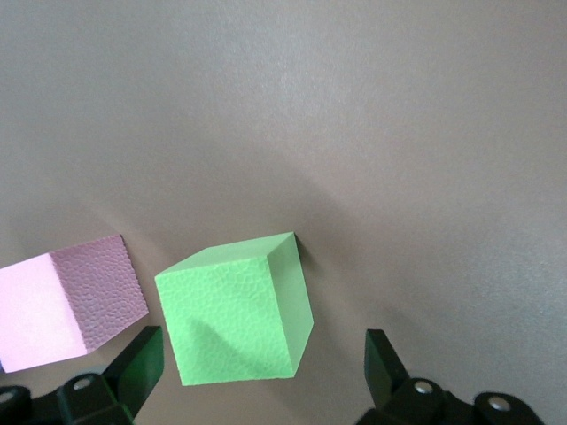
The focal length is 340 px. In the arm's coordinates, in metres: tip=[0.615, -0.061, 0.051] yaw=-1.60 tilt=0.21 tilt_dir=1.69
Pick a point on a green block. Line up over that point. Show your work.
Green block: at (235, 310)
Where the gripper would land: (264, 346)
Gap right in the image ≈ -0.013 m
Gap up in the image ≈ 0.019 m
Image right, in the arm's axes = (cos(yaw), sin(yaw)) = (cos(-1.60), sin(-1.60)) = (-0.029, -1.000)
Image up, in the arm's axes = (-sin(yaw), cos(yaw)) = (1.000, -0.029)
Move = gap right · image right + gap up · image up = -0.013 · (-0.029, -1.000) + 0.019 · (1.000, -0.029) = (0.019, 0.012) m
Goal = tip + move = (0.615, -0.061) + (0.019, 0.012) = (0.634, -0.049) m
Length of the move = √(0.019² + 0.012²) = 0.022 m
Already lined up (within 0.02 m)? 0.022 ≥ 0.02, so no
